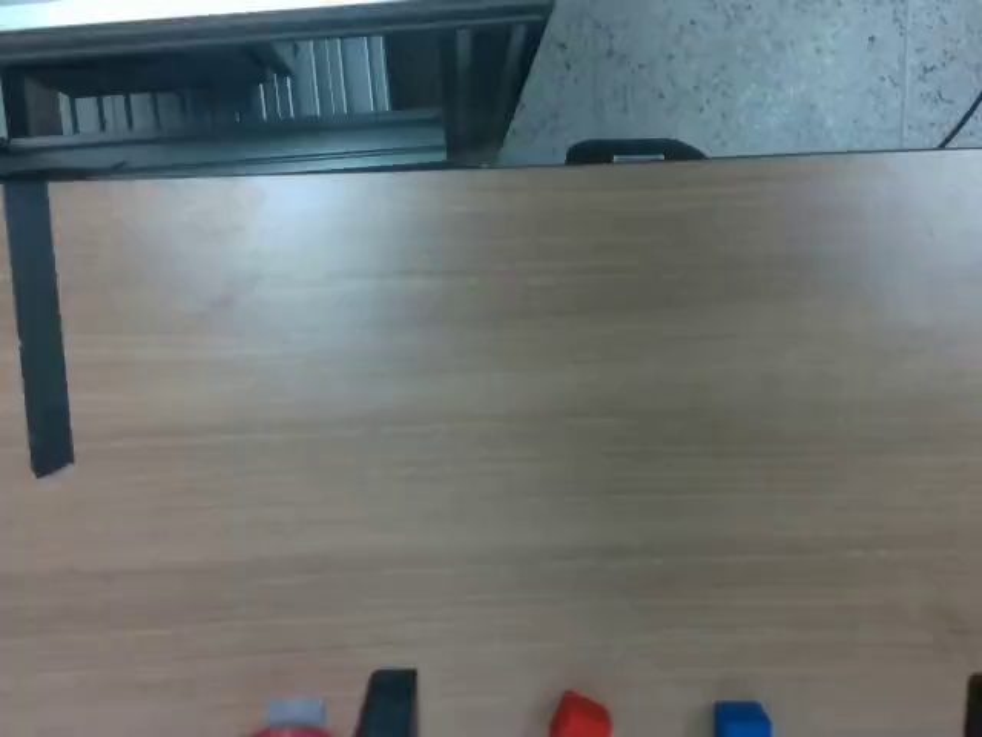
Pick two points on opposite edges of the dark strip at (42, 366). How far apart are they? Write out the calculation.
Actual size ~ 15.6 cm
Edges: (25, 180), (52, 472)
Apparent size = sqrt((52 - 25)**2 + (472 - 180)**2) = 293 px
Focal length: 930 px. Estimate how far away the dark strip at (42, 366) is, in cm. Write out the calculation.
Depth = focal length * actual size / apparent size = 930 * 15.6 / 293 = 49.5 cm
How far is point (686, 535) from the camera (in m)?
0.532
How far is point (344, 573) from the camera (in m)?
0.527
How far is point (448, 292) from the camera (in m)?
0.512
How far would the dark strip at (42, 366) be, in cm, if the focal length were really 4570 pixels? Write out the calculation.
Depth = focal length * actual size / apparent size = 4570 * 15.6 / 293 = 243.3 cm
